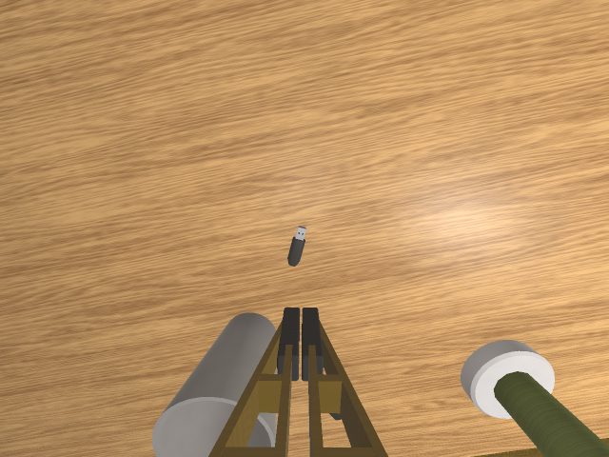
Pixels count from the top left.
hey which is further back, the cup at x=219, y=385 or the plug at x=297, y=247 Answer: The plug
Given 50cm, is point x=394, y=186 nearer the camera than that? Answer: Yes
Depth reading at point x=141, y=210 in cm? Answer: 22.8cm
In this picture, how far from the camera is point x=194, y=119 in cm? Answer: 20.8cm
What distance is point x=503, y=318 from the camera at in cm? Answer: 25.5cm
Distance between point x=503, y=318 and the plug at x=297, y=247 please
Answer in cm. Answer: 24.1cm
how far is point x=141, y=210 from the cup at x=219, y=385 in real life
Answer in cm. Answer: 17.5cm
the camera and point x=599, y=205 more than 50cm apart? Answer: No
